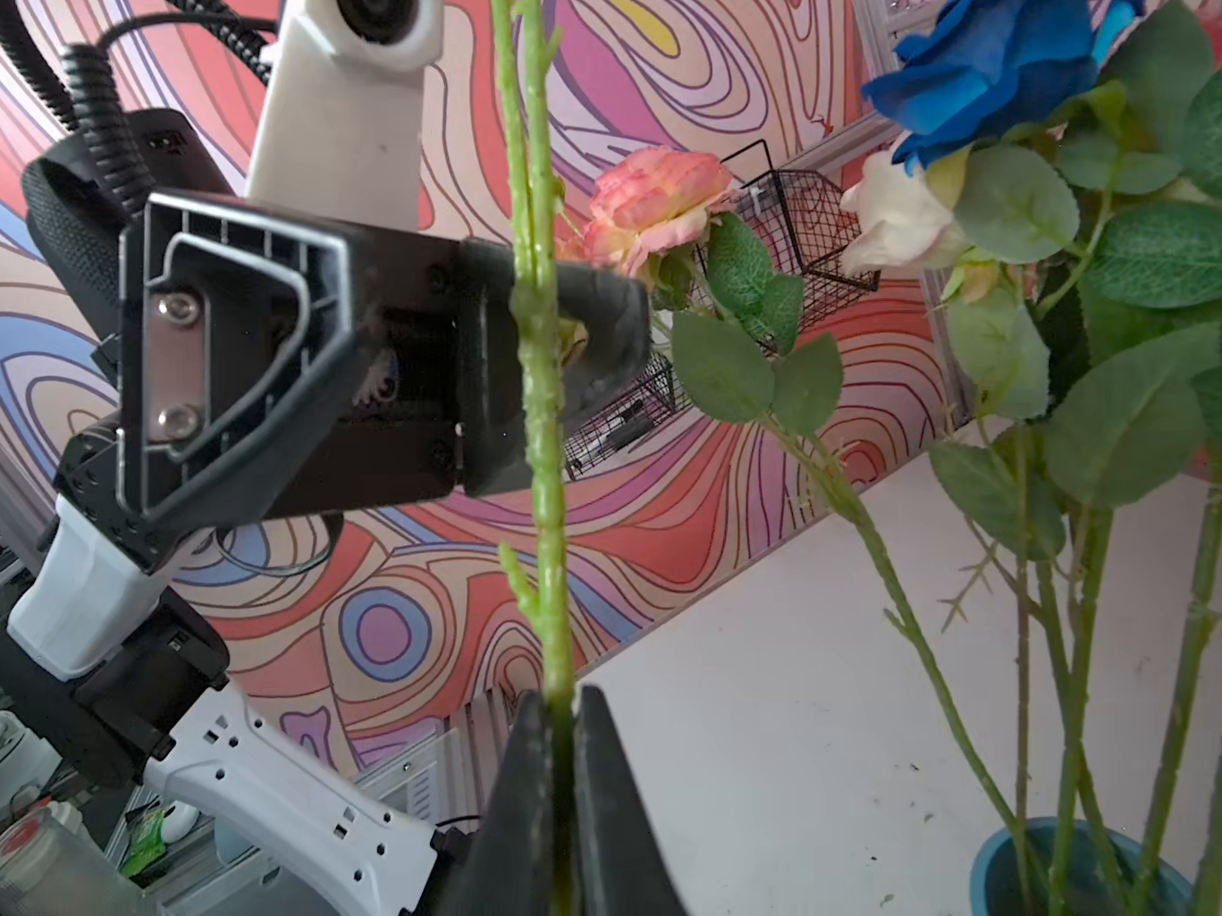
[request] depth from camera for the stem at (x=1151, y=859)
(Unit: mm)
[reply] 209 mm from the camera.
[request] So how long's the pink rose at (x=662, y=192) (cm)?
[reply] Looks like 7 cm.
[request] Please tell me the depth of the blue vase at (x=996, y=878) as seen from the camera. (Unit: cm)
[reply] I'd say 24 cm.
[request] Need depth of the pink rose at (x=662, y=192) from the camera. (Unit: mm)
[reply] It's 267 mm away.
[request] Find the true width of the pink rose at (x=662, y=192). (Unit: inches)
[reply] Looks like 2 in.
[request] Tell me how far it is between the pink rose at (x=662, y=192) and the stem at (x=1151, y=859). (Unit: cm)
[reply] Looks like 29 cm.
